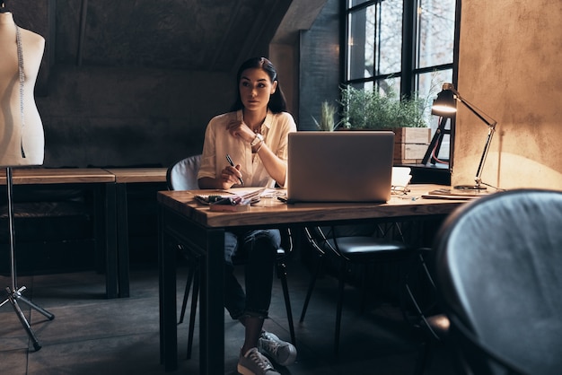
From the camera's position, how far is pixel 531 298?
1043mm

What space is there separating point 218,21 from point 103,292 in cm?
325

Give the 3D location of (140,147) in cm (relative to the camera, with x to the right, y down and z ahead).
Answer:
(-161, -46, 640)

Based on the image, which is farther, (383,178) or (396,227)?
(396,227)

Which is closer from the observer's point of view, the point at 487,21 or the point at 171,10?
the point at 487,21

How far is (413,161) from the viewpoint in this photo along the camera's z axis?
3590 millimetres

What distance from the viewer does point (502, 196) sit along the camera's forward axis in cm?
110

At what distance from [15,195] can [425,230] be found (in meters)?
2.82

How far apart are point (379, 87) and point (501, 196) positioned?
3.47 m

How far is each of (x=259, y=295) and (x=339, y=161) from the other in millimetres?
661

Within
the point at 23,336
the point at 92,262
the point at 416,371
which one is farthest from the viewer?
the point at 92,262

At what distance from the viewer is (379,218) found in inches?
78.8

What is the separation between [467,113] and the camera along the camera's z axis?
2.83 meters

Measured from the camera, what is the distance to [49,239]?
397 centimetres

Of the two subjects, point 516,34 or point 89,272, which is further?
point 89,272

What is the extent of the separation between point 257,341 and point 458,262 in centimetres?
147

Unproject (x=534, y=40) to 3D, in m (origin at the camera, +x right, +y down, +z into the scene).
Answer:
(1.10, -0.64, 2.42)

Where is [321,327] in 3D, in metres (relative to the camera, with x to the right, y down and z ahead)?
(0.22, 0.75, 2.96)

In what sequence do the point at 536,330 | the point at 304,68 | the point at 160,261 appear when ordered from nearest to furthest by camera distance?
the point at 536,330
the point at 160,261
the point at 304,68

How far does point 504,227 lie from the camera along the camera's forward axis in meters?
1.07

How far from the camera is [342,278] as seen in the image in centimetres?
268

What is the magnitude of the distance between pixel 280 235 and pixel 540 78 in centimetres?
135

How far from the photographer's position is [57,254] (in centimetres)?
400
